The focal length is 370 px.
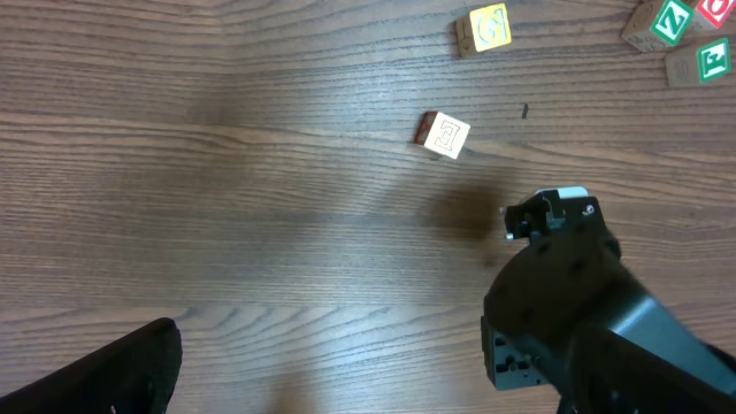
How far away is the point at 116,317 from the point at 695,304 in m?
0.599

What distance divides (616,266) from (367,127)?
227mm

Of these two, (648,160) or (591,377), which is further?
(648,160)

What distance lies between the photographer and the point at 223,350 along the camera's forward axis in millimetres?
350

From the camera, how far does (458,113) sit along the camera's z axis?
1.075 feet

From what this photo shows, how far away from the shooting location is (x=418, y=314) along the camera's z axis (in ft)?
1.216

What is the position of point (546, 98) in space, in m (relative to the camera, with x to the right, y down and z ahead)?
(0.160, -0.099, 0.336)

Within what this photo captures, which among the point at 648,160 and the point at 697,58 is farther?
the point at 648,160

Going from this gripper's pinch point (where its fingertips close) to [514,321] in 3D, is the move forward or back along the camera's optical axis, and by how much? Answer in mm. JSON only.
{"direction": "forward", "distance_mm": 52}

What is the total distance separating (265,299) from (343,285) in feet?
0.239

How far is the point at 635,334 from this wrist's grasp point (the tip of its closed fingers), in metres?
0.087

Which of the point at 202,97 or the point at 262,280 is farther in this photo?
the point at 262,280

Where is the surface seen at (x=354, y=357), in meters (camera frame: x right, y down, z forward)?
(-0.015, 0.149, 0.372)

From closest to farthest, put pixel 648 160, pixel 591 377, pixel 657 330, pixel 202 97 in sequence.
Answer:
pixel 591 377 < pixel 657 330 < pixel 202 97 < pixel 648 160

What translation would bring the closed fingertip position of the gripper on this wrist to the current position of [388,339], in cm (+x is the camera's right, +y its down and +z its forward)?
(1.9, 9.8, 27.8)

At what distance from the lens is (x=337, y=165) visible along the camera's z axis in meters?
0.323

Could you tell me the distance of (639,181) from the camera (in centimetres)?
37.0

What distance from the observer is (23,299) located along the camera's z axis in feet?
1.027

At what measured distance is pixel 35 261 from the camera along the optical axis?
0.307 metres

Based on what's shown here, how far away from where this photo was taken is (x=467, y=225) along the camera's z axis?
0.355 meters

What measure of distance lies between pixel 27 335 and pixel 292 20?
1.152 feet

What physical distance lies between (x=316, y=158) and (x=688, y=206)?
0.385 meters

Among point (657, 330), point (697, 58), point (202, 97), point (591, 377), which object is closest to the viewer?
point (591, 377)

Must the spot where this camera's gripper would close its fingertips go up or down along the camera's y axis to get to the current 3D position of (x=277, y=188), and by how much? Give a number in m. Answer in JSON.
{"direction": "up", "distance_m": 0.051}

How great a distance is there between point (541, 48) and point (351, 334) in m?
0.315

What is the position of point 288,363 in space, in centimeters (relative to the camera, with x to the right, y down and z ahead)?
(-8.0, 15.2, 36.3)

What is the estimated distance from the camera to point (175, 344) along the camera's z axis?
92 mm
